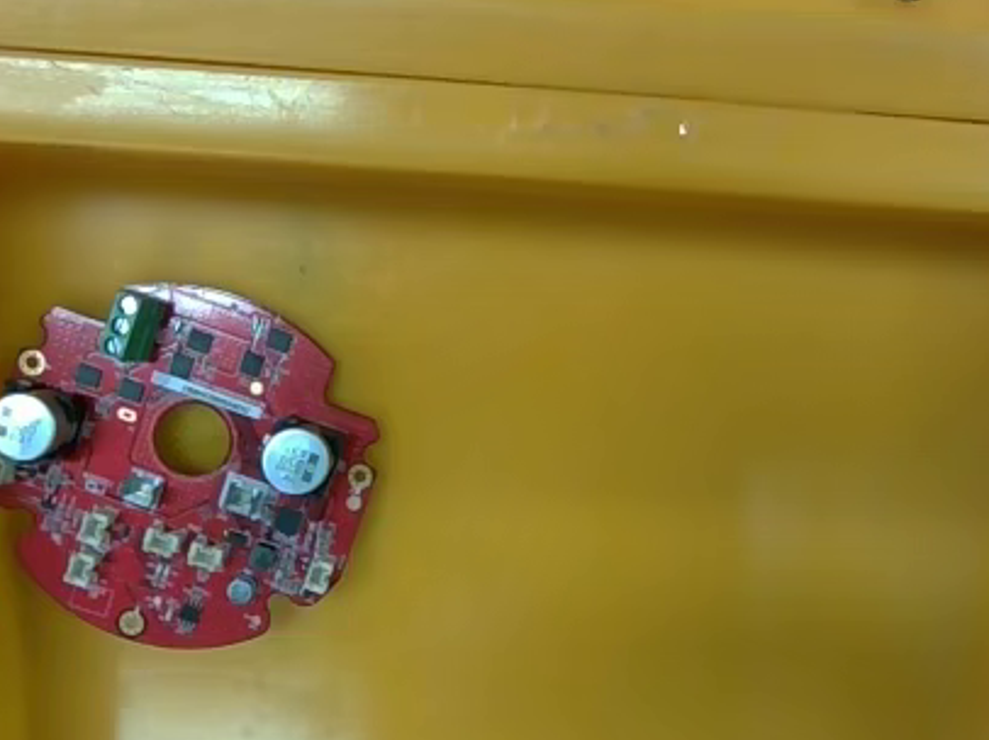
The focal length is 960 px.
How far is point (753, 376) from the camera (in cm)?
24.5
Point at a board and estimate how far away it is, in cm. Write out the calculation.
Location: (176, 466)
Edges: (120, 633), (232, 296)
Size in the image = sqrt((232 - 120)**2 + (633 - 296)**2) = 355 px
Physical size ~ 9.0 cm
Depth = focal length * physical size / size in the image = 960 * 9.0 / 355 = 24.3 cm
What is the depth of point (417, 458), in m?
0.249
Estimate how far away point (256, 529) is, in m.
0.243
